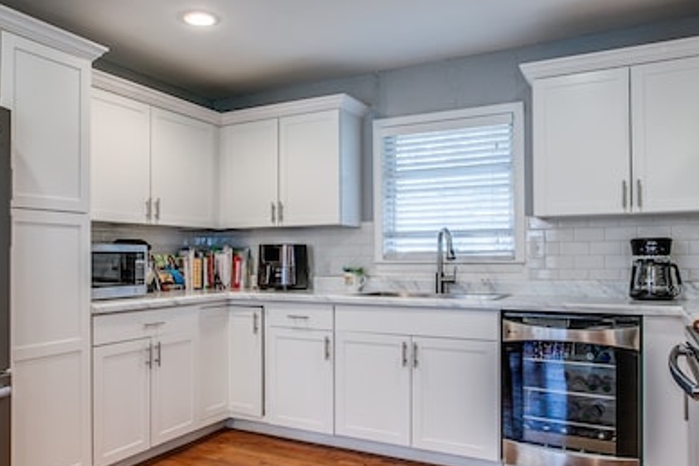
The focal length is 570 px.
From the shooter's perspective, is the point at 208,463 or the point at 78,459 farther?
the point at 208,463

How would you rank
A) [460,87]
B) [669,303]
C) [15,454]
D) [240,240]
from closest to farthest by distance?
1. [15,454]
2. [669,303]
3. [460,87]
4. [240,240]

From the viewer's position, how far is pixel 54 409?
2517 millimetres

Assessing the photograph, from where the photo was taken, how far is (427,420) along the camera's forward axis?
10.3 feet

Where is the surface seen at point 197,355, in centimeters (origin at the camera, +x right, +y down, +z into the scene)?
(-94, 75, 341)

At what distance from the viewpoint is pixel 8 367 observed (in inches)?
87.7

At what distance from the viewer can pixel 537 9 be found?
3080 mm

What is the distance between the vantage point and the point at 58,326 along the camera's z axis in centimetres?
254

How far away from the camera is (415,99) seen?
395cm

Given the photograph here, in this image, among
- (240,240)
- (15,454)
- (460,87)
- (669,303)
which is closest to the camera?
(15,454)

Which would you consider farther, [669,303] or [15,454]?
[669,303]

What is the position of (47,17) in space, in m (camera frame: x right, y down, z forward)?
(-1.61, -1.15, 2.99)

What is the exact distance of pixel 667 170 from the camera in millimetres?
2999

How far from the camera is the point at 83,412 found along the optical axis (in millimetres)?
2652

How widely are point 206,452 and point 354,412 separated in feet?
3.02

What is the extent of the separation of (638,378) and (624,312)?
1.03ft

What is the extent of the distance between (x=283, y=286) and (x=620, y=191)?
2227mm

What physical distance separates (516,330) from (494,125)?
144 cm

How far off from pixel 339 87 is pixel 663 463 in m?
3.04

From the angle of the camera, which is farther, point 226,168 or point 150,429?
point 226,168

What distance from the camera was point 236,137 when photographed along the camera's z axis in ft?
13.7

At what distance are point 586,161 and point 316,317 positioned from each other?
1765 mm

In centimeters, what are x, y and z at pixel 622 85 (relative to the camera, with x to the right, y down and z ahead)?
(142, -77, 308)
